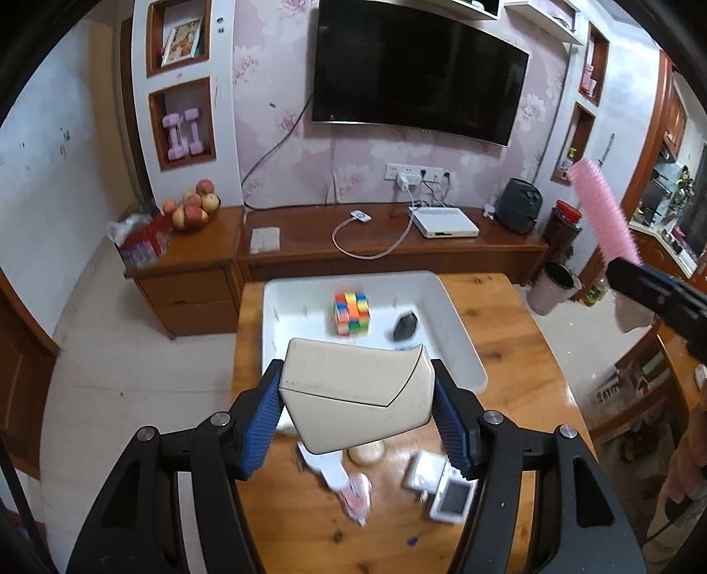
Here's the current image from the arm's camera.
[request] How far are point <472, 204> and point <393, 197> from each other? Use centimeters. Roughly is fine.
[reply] 53 centimeters
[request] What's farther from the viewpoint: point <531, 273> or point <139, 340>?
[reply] Point <531, 273>
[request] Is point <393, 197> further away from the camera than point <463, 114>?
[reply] Yes
